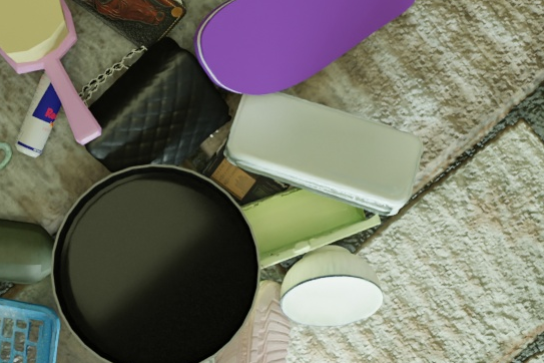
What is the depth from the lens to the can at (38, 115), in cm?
105.0
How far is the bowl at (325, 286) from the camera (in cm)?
107.7
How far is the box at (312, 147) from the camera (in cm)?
100.0
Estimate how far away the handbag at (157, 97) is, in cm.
104.3
